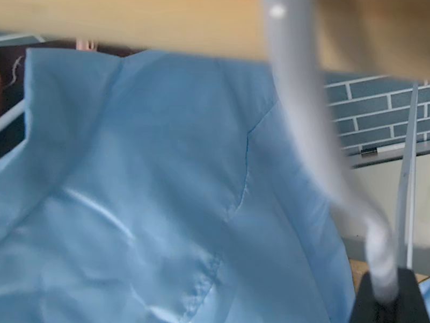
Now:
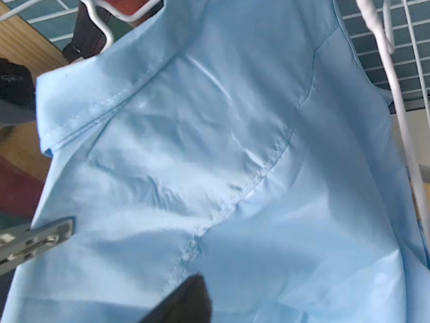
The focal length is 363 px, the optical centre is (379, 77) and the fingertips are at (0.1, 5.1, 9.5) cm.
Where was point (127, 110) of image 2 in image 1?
out of view
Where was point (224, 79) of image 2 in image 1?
[122, 210]
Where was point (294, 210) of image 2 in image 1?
out of view
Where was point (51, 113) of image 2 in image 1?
out of view
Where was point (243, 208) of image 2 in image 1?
out of view
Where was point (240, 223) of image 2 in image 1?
out of view
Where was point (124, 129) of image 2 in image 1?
out of view
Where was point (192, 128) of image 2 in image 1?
[66, 297]
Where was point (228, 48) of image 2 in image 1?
[133, 162]
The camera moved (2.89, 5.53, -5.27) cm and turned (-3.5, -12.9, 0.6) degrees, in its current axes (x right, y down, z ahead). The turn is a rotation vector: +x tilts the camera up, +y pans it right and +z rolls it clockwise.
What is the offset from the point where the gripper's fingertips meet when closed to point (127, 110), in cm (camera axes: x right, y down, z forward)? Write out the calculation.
Same point in image 1: out of view, so can't triangulate
Depth by eye ≈ 23.2 cm
Right of the camera ≈ -16.2 cm
Down from the camera ≈ 1.9 cm
From the fingertips = (right, down, depth) − fingertips = (-16.2, 1.9, 23.2) − (0.1, 5.1, 9.5) = (-16.3, -3.2, 13.7) cm
Is that point where the fingertips would close? no
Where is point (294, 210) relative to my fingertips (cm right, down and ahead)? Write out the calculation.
Same point in image 1: out of view, so can't triangulate
Depth by eye ≈ 33.1 cm
Right of the camera ≈ -7.8 cm
Down from the camera ≈ 11.3 cm
From the fingertips = (right, down, depth) − fingertips = (-7.8, 11.3, 33.1) − (0.1, 5.1, 9.5) = (-7.9, 6.2, 23.6) cm
Is that point where the fingertips would close? no
